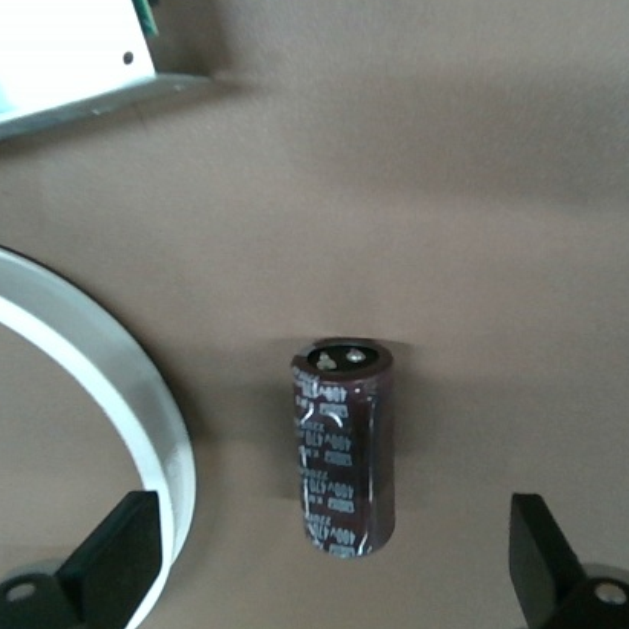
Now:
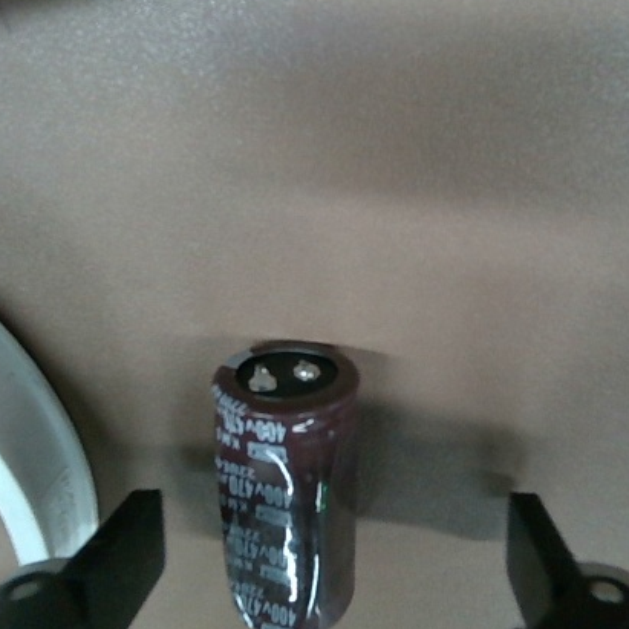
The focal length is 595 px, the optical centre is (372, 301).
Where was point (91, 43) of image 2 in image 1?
[202, 138]
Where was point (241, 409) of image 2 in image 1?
[314, 380]
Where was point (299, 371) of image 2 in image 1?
[350, 356]
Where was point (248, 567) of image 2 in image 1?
[319, 501]
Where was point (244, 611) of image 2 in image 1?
[315, 537]
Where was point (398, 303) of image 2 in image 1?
[418, 305]
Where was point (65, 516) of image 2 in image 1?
[176, 479]
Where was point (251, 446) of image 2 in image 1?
[322, 406]
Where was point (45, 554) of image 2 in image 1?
[168, 503]
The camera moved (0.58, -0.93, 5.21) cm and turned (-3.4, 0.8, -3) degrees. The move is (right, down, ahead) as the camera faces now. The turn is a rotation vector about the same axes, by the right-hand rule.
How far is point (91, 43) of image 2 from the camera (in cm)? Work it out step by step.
In image 1: (202, 138)
Lens distortion: small
Corrected for the turn = (202, 138) rotated by (3.4, -0.8, 3) degrees = (200, 89)
Parallax in x = 200 − 91 = 109 px
Pixels from centre = 200 − 372 = -172 px
Depth = (focal length × move right − pixels from centre × move ahead) ÷ parallax = (595 × 0.58 − (-172) × 5.21) ÷ 109 = (345.1 − (-896.12)) ÷ 109 = 1241.22 ÷ 109 = 11.4 cm
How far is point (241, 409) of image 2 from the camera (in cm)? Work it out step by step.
In image 1: (314, 380)
Lens distortion: small
Corrected for the turn = (314, 380) rotated by (3.4, -0.8, 3) degrees = (303, 341)
Parallax in y = 341 − 409 = -68 px
Pixels from centre = 341 − 301 = 40 px
Depth = (focal length × move down − pixels from centre × move ahead) ÷ parallax = (595 × (-0.93) − 40 × 5.21) ÷ (-68) = (-553.35 − 208.4) ÷ (-68) = -761.75 ÷ (-68) = 11.2 cm
